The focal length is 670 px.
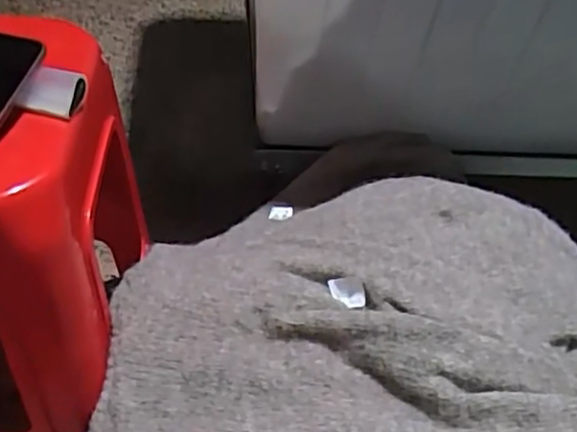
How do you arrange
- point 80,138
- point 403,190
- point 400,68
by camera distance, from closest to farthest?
point 80,138, point 403,190, point 400,68

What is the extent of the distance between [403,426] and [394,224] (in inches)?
9.98

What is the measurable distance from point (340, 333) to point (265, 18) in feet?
1.66

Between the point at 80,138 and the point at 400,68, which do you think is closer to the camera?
the point at 80,138

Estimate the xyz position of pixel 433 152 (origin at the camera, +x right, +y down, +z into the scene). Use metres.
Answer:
(0.228, -0.099, 1.095)

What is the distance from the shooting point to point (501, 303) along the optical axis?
2.324ft

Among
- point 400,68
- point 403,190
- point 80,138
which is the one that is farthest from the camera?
point 400,68

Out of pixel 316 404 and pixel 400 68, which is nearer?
pixel 316 404

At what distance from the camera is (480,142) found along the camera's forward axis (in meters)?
1.10

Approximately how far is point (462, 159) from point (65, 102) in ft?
2.32

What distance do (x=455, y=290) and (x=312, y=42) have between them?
0.43m

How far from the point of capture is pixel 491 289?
2.361 ft

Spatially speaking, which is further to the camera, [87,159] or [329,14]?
[329,14]

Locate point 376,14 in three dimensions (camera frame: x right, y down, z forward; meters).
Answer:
(0.113, -0.263, 0.906)

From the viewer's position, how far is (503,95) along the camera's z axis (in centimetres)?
102.2

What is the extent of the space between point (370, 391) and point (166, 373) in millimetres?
200

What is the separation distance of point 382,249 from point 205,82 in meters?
0.89

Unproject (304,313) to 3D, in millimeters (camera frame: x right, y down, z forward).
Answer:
(14, 99, 671)

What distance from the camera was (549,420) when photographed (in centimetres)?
65.7

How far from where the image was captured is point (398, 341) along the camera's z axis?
64.9 cm

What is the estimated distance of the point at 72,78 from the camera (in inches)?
23.21

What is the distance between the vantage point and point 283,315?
668 mm

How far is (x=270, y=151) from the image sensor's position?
105.7cm
